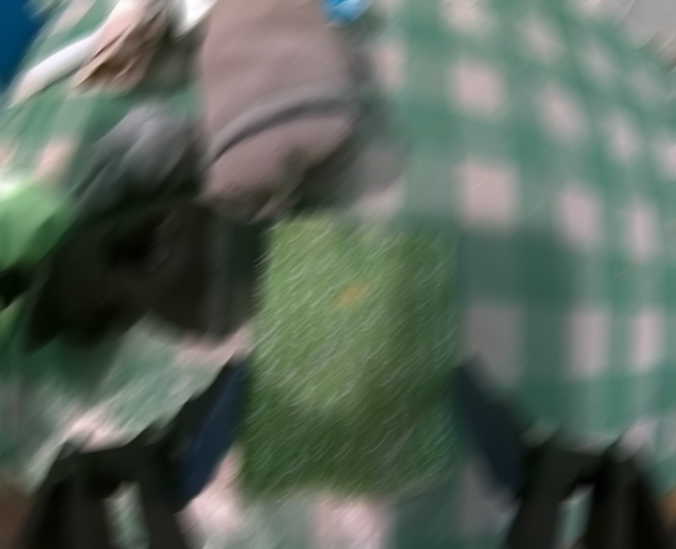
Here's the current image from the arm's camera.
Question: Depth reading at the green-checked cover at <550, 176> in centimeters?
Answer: Roughly 14.1 centimeters.

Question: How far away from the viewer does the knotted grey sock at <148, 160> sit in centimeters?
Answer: 10.2 centimeters or so.

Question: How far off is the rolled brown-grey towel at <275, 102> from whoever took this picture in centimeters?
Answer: Its depth is about 7.8 centimeters.

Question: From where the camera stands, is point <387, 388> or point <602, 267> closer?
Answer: That would be point <387, 388>.

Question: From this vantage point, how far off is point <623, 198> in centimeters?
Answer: I'd estimate 14.0 centimeters.

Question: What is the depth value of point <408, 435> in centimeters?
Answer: Somewhere near 10.4 centimeters.

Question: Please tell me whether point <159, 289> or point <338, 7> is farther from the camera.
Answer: I think point <338, 7>.

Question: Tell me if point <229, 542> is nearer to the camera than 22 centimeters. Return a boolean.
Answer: true

